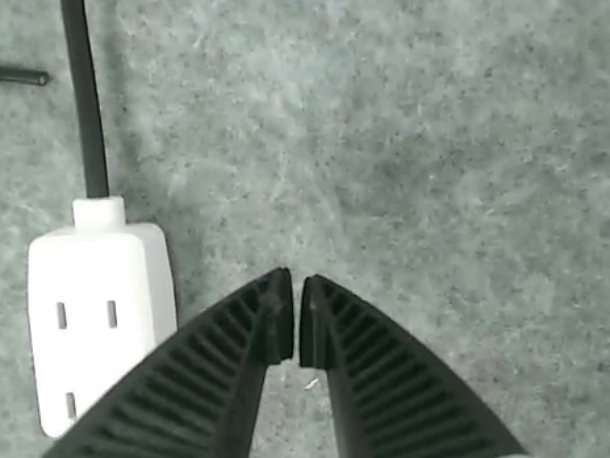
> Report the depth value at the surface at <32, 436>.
17.1 centimetres
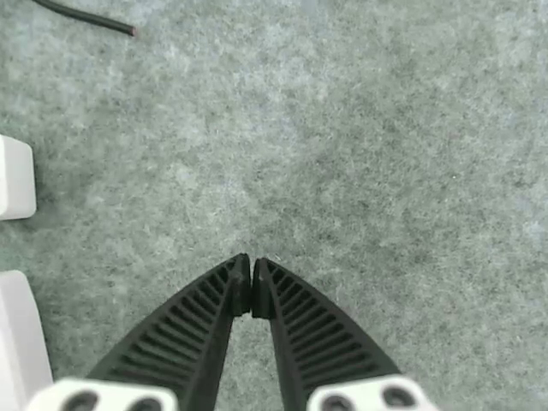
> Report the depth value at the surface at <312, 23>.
16.3 centimetres
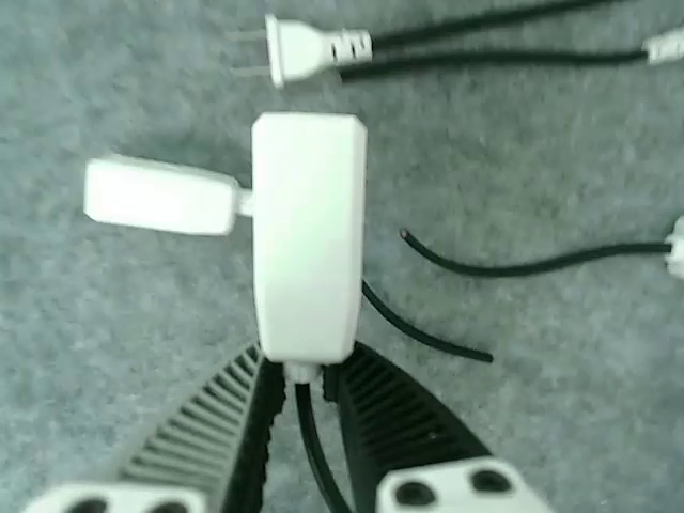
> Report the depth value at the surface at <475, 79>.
20.0 centimetres
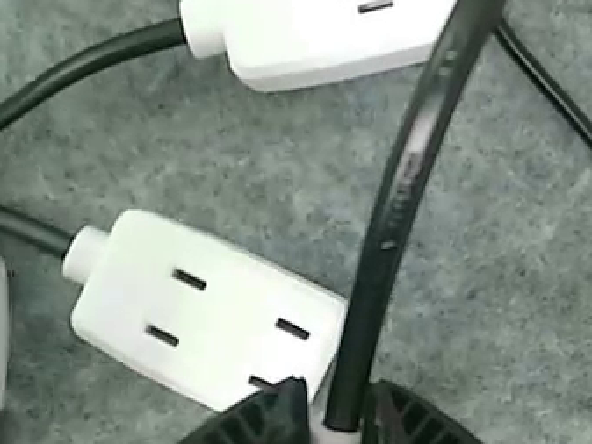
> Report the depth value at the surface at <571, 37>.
16.9 centimetres
